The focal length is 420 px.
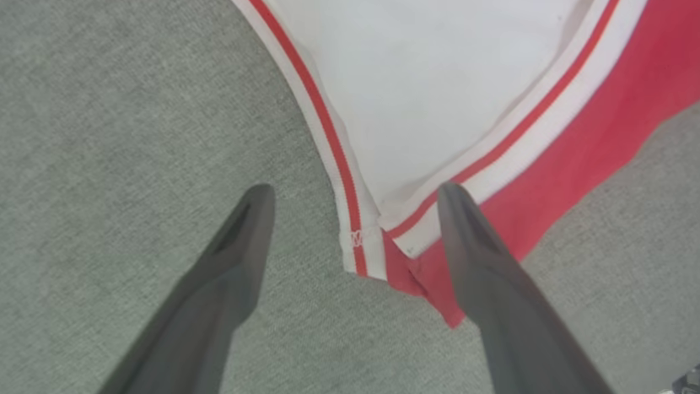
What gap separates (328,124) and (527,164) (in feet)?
0.24

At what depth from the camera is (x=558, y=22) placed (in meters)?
0.13

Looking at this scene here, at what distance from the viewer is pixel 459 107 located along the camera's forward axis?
143 mm

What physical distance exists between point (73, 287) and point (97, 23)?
0.324 ft

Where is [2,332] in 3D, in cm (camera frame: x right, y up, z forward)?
(-13.7, -5.4, 16.8)

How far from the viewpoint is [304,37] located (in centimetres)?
14.0

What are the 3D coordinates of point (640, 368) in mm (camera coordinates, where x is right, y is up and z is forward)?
(139, -83, 191)

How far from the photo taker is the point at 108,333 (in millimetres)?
167

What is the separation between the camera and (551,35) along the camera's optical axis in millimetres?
135

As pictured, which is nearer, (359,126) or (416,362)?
(359,126)

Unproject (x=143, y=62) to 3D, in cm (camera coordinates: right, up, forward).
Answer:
(-7.2, 4.8, 14.4)

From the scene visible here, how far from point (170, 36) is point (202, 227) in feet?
0.23

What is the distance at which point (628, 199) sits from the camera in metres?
0.16

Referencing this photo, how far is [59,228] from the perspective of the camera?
158 millimetres

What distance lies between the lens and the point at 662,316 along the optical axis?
18.2 centimetres

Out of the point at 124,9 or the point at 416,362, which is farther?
the point at 416,362

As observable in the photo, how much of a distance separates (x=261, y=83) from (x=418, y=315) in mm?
109

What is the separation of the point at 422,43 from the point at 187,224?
0.11 m

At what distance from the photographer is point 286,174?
15.3 cm

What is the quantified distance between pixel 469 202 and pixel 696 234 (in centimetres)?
14.6
